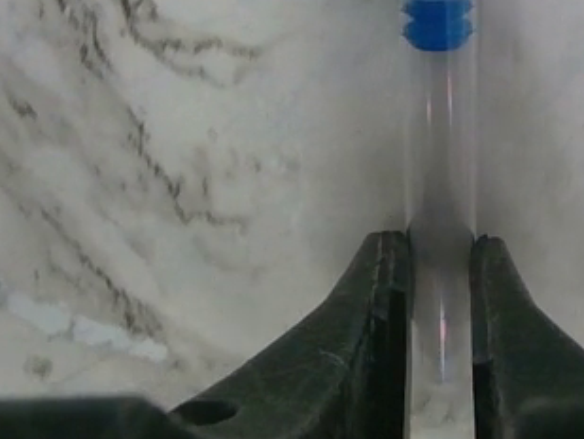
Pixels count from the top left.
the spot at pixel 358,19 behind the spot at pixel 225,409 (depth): 5.8 cm
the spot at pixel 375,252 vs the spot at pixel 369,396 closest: the spot at pixel 369,396
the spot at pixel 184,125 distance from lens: 15.0 cm
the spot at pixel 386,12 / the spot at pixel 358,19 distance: 0.5 cm
